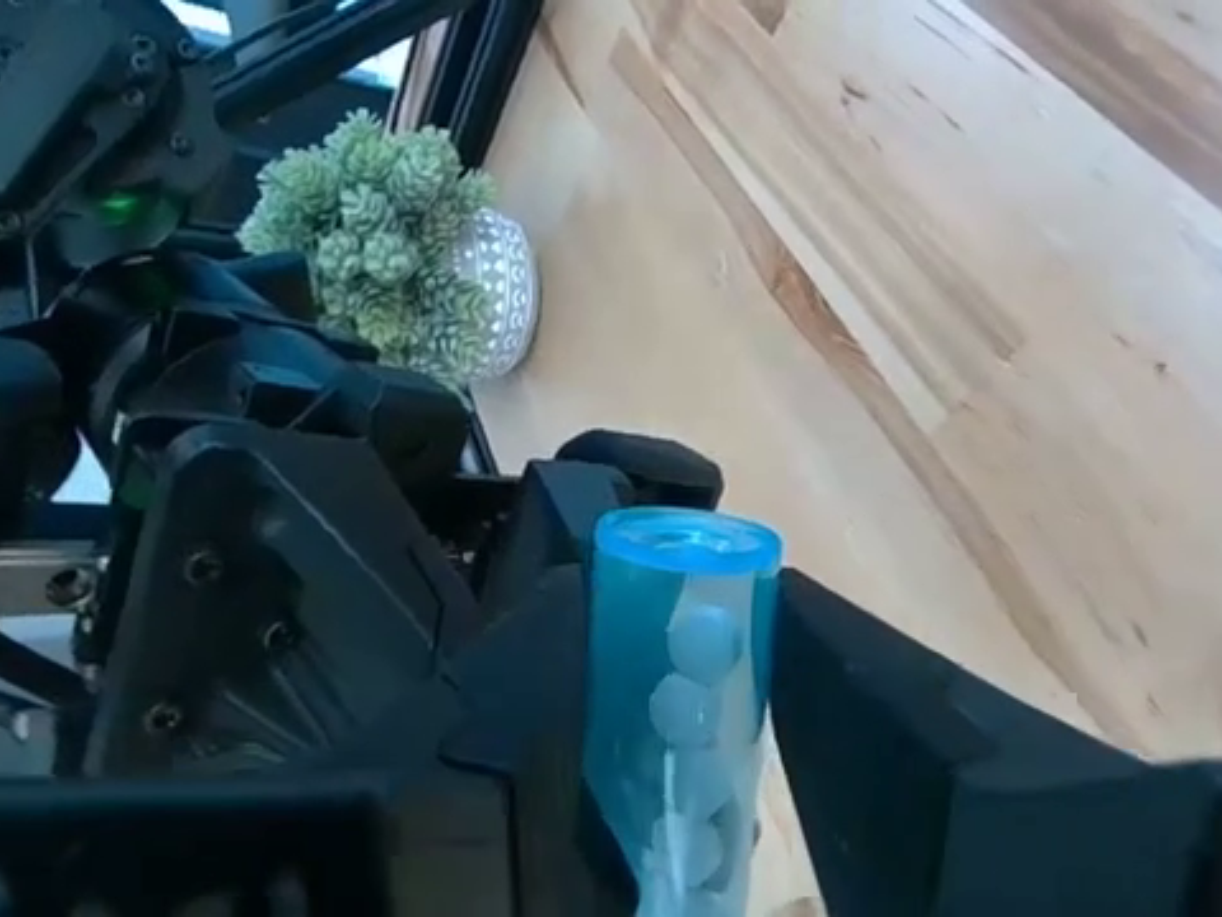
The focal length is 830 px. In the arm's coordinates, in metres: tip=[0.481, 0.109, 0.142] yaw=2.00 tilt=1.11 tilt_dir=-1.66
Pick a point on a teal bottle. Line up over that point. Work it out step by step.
Teal bottle: at (678, 689)
Going straight down, the gripper lands at: (1216, 579)
Gap right in the image ≈ 0.009 m, after correcting for the viewing angle (in raw pixels, the point is left of the landing spot)
Gap up in the image ≈ -0.010 m
Image right, in the arm's axes = (cos(yaw), sin(yaw)) = (cos(2.00), sin(2.00)) = (-0.416, 0.909)
Image up, in the arm's axes = (-sin(yaw), cos(yaw)) = (-0.909, -0.416)
Move = gap right × image right + gap up × image up = 0.009 × (-0.416, 0.909) + (-0.010) × (-0.909, -0.416) = (0.005, 0.012) m
New position = tip + move = (0.481, 0.109) + (0.005, 0.012) = (0.486, 0.121) m
Length of the move = √(0.005² + 0.012²) = 0.013 m
Lined up to begin with (within 0.02 m)? 0.013 < 0.02, so yes
